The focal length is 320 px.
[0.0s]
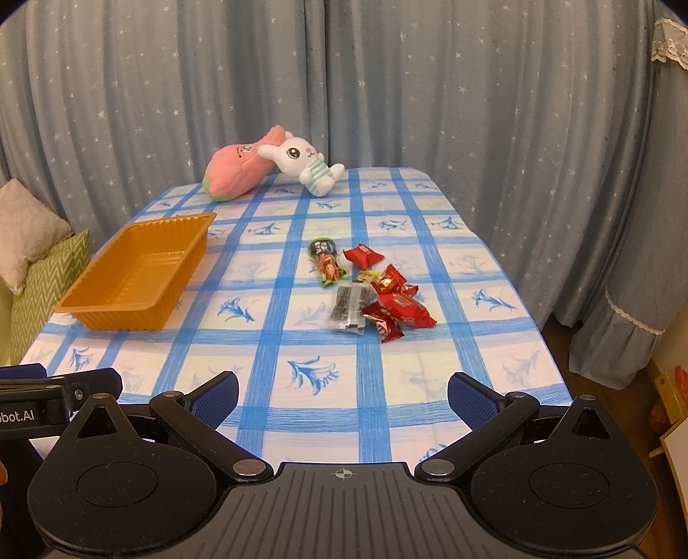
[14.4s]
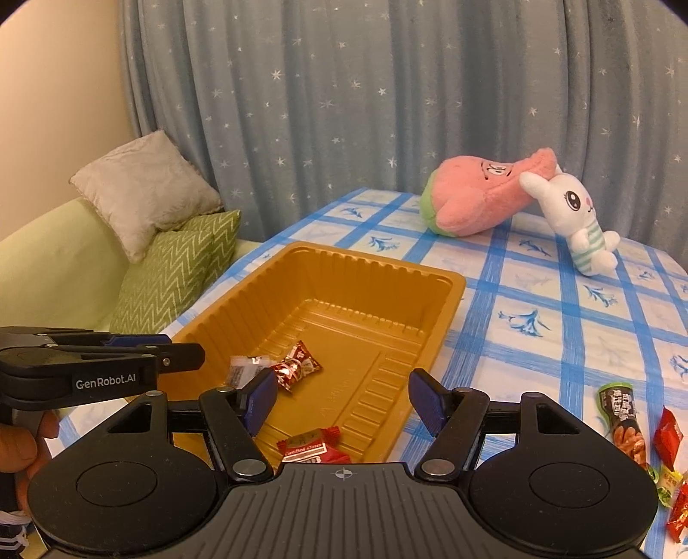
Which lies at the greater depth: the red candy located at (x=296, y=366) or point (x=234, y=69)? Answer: point (x=234, y=69)
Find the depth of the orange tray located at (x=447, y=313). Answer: 26.7 cm
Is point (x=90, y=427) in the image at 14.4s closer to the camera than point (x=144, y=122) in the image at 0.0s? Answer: yes
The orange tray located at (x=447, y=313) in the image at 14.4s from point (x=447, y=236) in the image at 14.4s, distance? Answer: 29.2 cm
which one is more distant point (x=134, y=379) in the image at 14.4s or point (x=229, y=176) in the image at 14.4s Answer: point (x=229, y=176) in the image at 14.4s
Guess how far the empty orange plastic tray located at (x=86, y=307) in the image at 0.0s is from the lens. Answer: 34.9 cm
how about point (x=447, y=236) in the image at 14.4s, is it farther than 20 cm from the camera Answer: yes
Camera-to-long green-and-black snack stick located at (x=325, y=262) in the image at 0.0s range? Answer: 47.6 cm
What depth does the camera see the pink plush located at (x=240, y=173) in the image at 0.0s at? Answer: 69.1 cm
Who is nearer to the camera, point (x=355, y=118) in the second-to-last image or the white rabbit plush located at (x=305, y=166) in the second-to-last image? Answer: the white rabbit plush located at (x=305, y=166) in the second-to-last image
